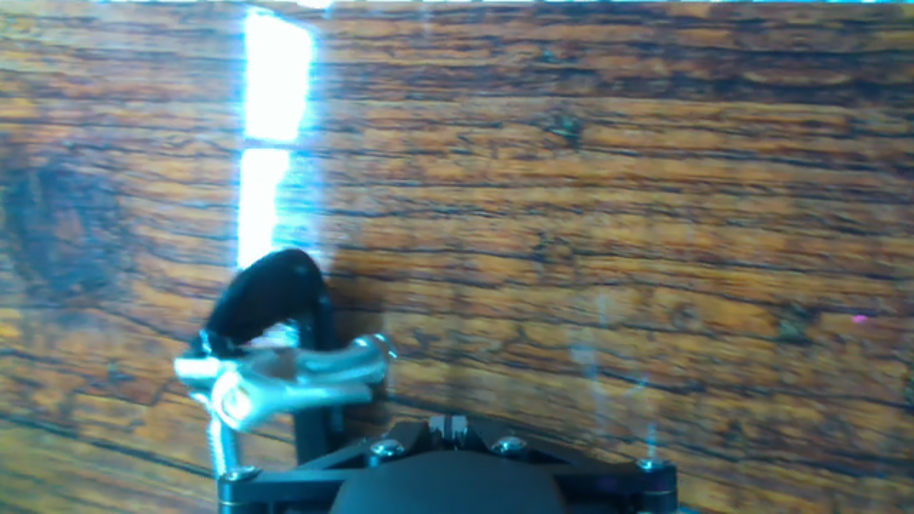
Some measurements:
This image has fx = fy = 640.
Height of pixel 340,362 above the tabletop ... 124 millimetres.
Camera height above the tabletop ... 410 millimetres.
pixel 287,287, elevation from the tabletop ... 63 millimetres.
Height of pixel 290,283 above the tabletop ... 58 millimetres.
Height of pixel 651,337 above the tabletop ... 0 millimetres.
